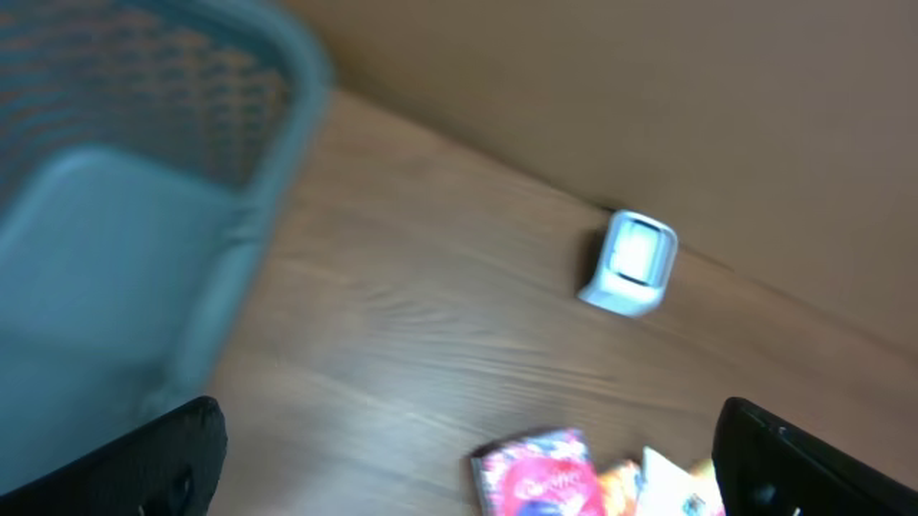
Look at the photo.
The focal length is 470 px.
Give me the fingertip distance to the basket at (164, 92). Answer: Approx. 438 mm.
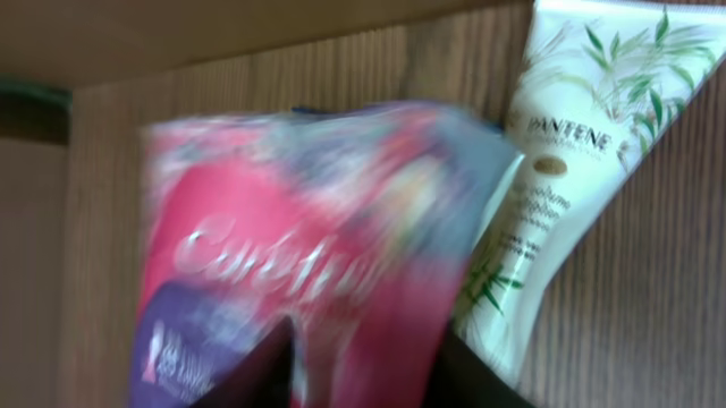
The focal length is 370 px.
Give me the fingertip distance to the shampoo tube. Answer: Approx. 164 mm.
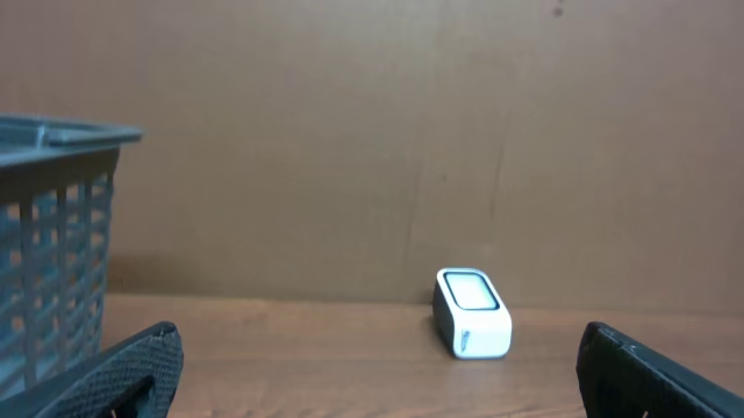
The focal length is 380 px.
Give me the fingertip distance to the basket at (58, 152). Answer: Approx. 234 mm.
